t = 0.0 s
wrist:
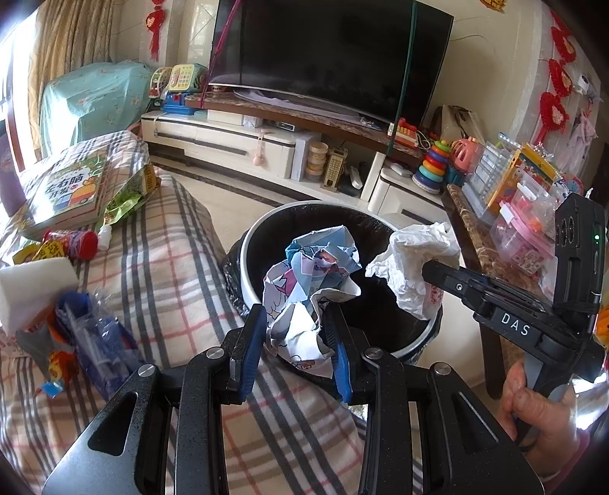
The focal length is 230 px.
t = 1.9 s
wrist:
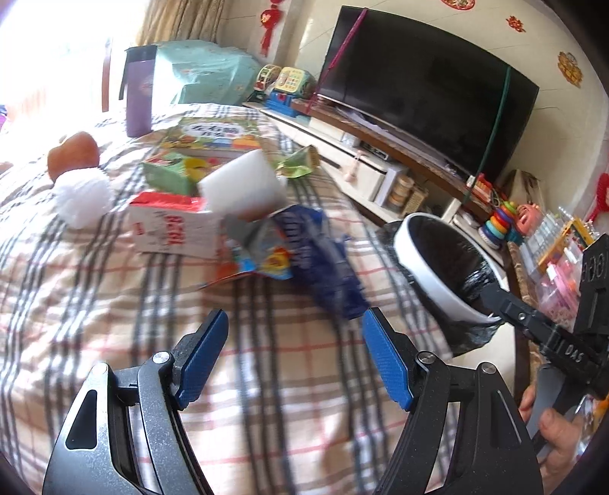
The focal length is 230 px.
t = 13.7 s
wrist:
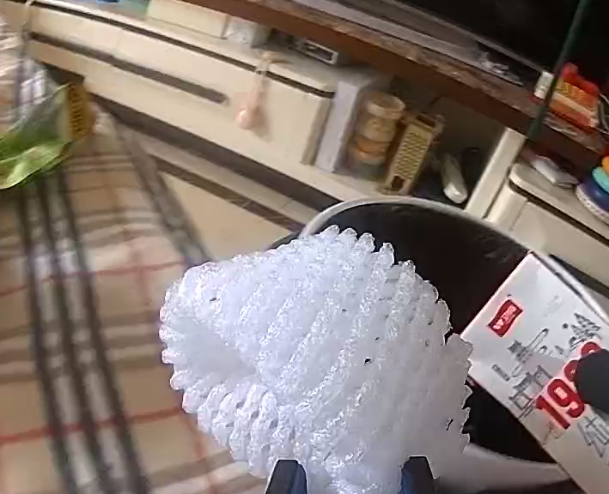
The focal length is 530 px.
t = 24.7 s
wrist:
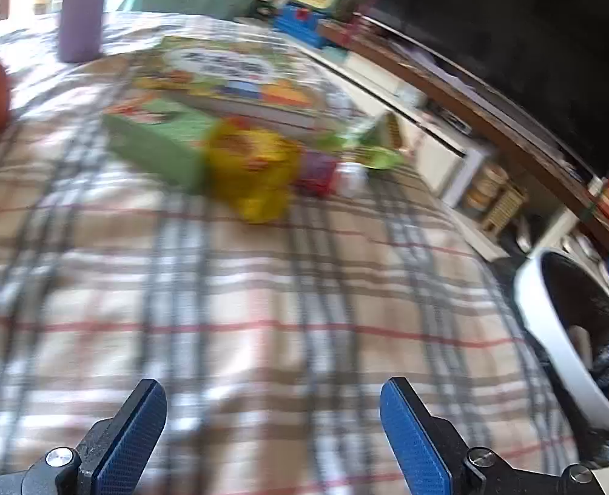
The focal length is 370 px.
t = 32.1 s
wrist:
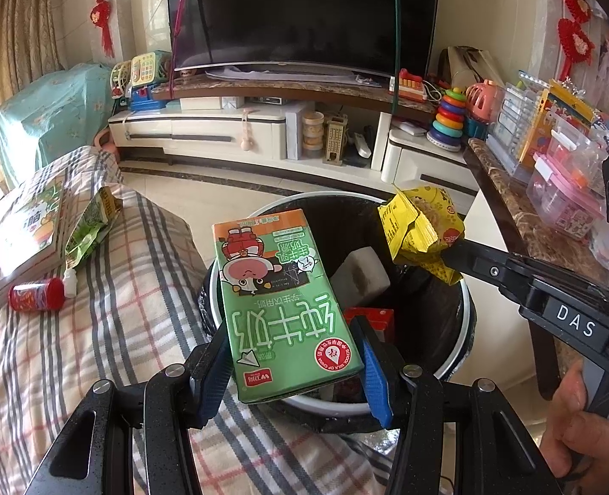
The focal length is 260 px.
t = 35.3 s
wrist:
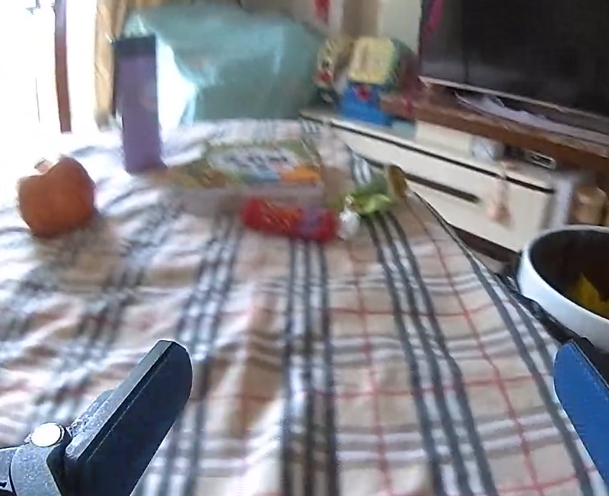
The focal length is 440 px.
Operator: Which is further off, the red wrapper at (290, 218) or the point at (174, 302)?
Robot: red wrapper at (290, 218)
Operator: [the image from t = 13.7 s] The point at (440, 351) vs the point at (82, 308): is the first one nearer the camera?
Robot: Yep.
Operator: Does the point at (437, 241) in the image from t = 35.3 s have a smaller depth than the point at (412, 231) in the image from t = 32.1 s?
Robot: Nope.
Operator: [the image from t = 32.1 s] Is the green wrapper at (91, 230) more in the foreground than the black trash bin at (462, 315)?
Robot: Nope.
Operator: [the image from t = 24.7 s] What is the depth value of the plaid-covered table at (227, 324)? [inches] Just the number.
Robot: 6.6
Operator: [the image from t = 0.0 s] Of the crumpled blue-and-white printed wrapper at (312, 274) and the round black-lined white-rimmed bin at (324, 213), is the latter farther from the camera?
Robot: Yep.
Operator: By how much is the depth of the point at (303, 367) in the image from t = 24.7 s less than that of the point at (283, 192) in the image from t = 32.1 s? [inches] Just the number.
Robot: 37.1
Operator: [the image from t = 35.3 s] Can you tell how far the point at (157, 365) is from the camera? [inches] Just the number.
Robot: 3.8
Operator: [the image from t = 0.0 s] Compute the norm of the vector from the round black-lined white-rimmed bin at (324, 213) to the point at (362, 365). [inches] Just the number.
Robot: 9.2
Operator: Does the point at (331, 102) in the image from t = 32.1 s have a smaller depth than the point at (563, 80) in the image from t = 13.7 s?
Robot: Yep.
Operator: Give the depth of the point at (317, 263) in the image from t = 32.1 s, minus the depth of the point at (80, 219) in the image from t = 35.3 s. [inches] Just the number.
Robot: -12.6
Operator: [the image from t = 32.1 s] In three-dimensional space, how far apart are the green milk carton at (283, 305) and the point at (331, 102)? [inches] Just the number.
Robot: 37.6
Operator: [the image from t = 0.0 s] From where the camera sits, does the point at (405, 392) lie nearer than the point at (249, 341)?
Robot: Yep.
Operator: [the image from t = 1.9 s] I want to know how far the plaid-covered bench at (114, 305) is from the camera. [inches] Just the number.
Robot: 5.5
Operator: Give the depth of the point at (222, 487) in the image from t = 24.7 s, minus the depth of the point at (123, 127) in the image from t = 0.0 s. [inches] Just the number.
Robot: -39.6
